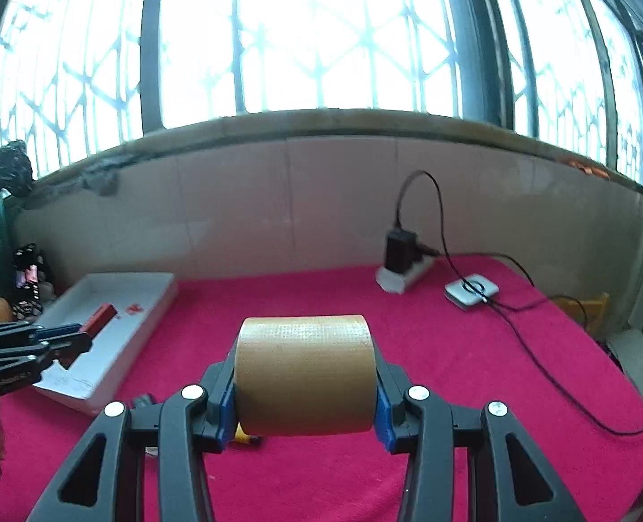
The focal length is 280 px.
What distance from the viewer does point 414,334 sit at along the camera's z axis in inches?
13.82

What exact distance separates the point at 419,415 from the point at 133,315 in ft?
1.59

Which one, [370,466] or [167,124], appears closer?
[370,466]

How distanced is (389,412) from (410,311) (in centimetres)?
34.9

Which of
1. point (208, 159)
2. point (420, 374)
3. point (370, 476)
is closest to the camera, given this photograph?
point (370, 476)

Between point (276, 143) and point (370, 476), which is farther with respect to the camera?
point (276, 143)

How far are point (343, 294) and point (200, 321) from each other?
0.23 metres

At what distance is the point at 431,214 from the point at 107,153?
26.48 inches

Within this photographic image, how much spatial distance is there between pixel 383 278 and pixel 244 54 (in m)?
0.58

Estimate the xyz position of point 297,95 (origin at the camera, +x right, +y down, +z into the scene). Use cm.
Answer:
(-5.3, -40.9, 59.4)

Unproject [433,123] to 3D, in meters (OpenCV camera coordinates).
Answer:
(0.235, -0.286, 0.489)

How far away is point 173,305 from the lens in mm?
431

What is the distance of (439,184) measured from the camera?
1.625ft

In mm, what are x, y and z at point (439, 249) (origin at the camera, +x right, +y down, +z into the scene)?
(249, -26, 548)

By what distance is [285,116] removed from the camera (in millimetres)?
452

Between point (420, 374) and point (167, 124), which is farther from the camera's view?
point (167, 124)

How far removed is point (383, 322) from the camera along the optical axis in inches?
14.98

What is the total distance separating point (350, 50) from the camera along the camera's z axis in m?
0.56

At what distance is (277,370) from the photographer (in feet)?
0.28

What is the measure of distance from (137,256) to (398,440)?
574mm

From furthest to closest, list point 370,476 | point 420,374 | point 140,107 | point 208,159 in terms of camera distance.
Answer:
point 140,107 > point 208,159 > point 420,374 > point 370,476

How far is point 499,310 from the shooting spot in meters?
0.36

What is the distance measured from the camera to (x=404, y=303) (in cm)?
42.0
